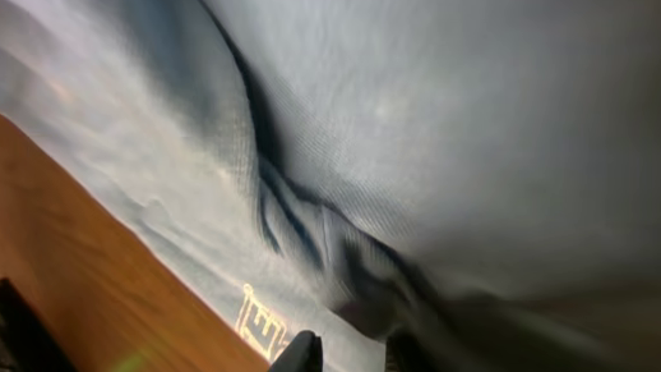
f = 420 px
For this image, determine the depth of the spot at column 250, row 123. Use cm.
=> Approximately 10.4 centimetres.
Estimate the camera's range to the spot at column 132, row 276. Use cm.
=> Approximately 20.8 centimetres.
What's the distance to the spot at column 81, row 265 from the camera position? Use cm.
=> Approximately 25.2 centimetres.
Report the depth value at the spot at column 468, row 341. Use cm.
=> Approximately 8.5 centimetres.
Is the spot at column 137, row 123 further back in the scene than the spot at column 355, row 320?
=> Yep.
